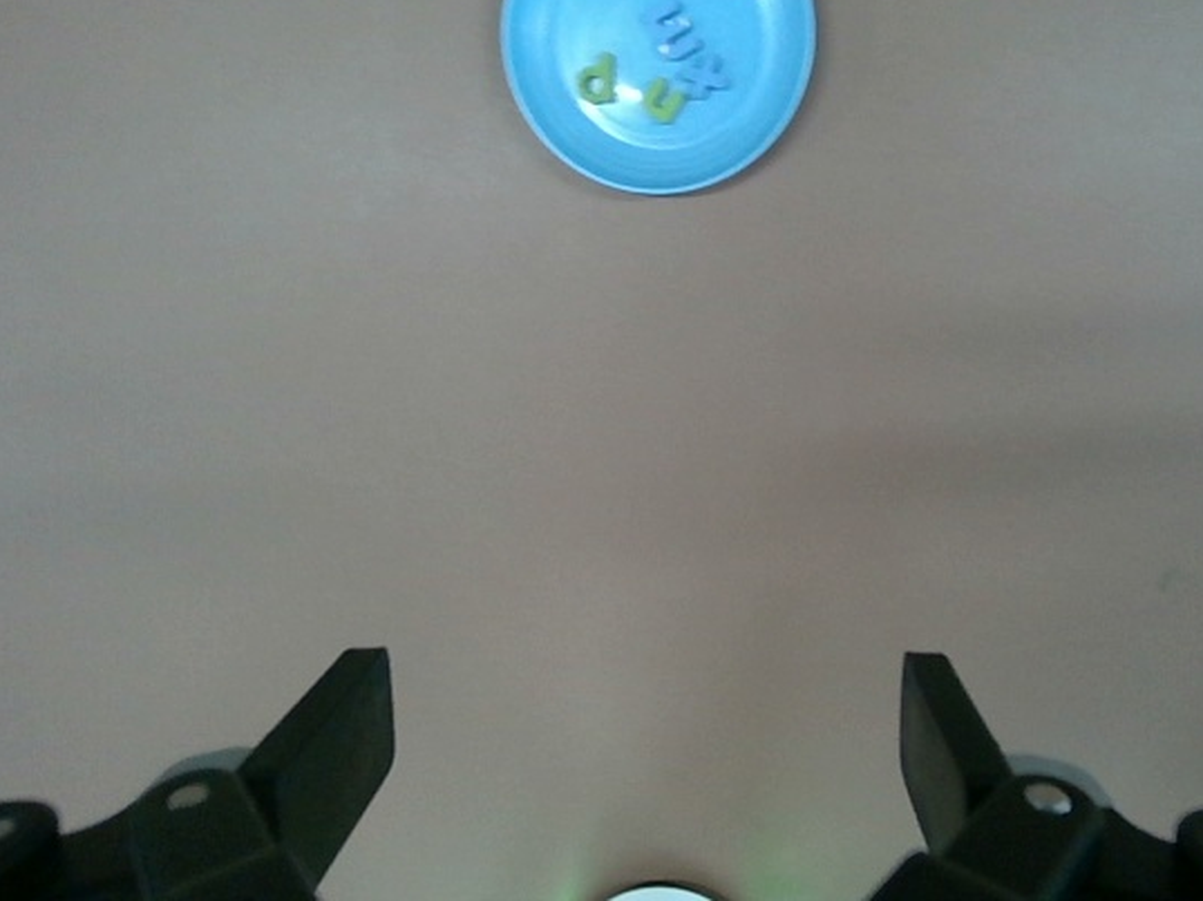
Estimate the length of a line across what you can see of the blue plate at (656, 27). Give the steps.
Actual size ≈ 20.1 cm
Edges: (501, 31), (815, 31)
Size in the image = 815 − 501 = 314 px
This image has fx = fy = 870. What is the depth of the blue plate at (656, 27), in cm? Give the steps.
Depth = focal length × actual size ÷ size in the image = 870 × 20.1 ÷ 314 = 55.7 cm
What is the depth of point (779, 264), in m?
0.600
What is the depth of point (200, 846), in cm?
9.4
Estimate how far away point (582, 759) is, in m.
0.670
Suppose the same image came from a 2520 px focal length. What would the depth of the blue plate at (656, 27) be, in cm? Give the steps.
Depth = focal length × actual size ÷ size in the image = 2520 × 20.1 ÷ 314 = 161.3 cm
